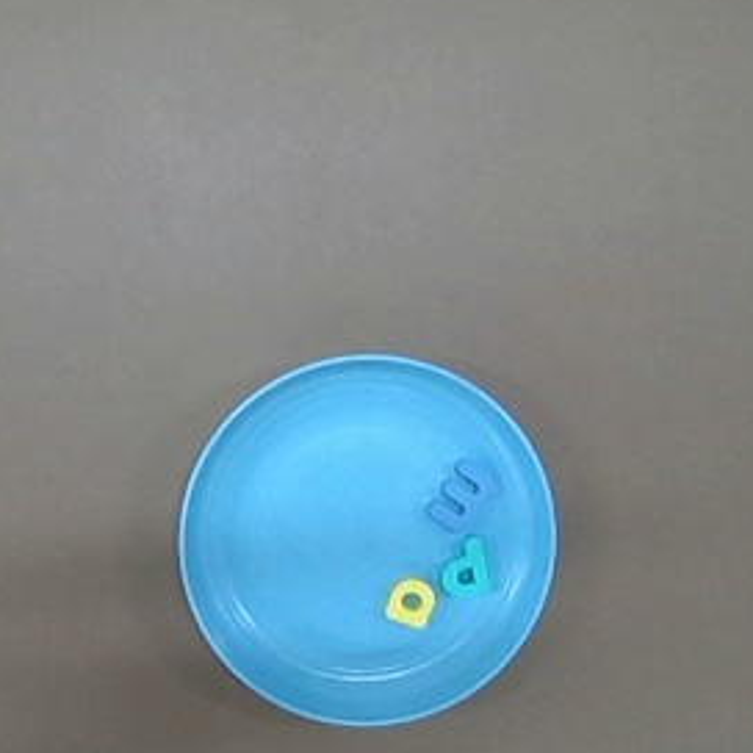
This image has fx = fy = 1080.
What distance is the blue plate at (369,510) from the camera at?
It's roughly 57.7 centimetres from the lens.
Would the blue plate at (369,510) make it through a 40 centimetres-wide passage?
yes
